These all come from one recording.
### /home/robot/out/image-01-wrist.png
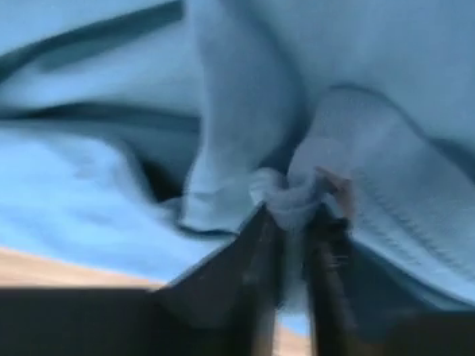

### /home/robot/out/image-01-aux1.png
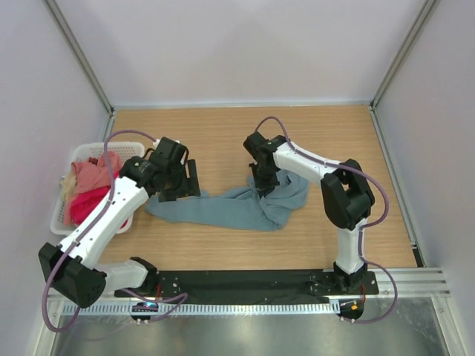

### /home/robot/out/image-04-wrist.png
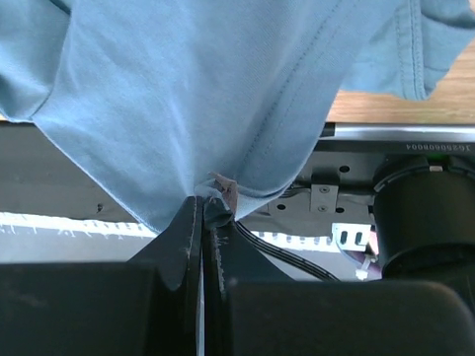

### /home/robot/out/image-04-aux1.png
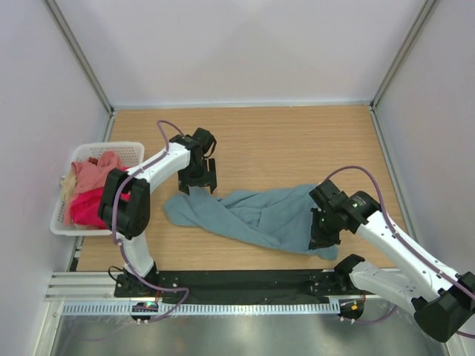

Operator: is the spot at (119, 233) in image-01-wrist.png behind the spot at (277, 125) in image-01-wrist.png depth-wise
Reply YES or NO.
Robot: YES
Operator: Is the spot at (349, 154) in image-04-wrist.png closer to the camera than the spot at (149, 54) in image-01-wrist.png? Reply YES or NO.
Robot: NO
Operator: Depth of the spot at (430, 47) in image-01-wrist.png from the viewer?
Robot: 136 mm
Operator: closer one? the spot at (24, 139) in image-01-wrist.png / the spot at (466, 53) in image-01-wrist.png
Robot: the spot at (466, 53) in image-01-wrist.png
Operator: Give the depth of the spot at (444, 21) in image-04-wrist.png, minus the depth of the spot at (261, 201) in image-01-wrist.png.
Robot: 37 mm
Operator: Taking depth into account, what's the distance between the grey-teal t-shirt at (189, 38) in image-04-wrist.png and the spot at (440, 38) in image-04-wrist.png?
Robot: 117 mm
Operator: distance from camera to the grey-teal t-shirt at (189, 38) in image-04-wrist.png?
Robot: 185 mm
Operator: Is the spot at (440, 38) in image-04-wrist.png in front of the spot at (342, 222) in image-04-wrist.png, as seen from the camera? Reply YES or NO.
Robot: YES
